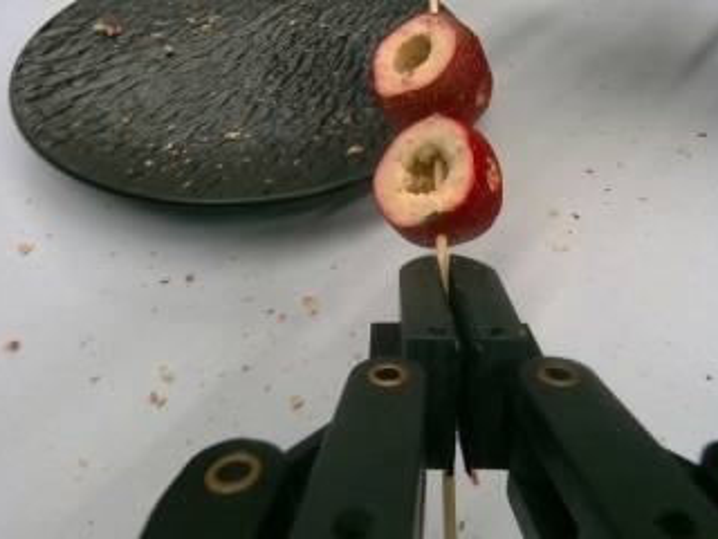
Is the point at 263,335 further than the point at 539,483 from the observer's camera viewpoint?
Yes

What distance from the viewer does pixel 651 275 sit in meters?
0.180

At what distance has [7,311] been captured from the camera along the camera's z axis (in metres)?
0.175

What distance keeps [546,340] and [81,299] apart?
0.163 m

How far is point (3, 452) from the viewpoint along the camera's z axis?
14.7 cm

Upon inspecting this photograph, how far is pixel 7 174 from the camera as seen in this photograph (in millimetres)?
216

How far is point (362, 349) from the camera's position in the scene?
6.47 inches

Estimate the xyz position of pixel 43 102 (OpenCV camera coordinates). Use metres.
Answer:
(-0.132, -0.070, 0.212)

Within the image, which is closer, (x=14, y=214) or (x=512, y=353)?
(x=512, y=353)

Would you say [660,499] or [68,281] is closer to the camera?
[660,499]

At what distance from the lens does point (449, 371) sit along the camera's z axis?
3.03 inches

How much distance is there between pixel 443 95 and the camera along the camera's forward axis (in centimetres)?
9.6

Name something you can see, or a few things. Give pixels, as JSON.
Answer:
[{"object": "thin wooden skewer", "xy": [443, 248]}]

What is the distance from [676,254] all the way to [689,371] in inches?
2.06

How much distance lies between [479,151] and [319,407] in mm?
97

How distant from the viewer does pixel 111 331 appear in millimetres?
170

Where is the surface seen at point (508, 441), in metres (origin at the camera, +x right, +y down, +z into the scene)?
(0.023, 0.027, 0.074)

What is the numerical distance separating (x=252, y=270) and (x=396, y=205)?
10.2 centimetres
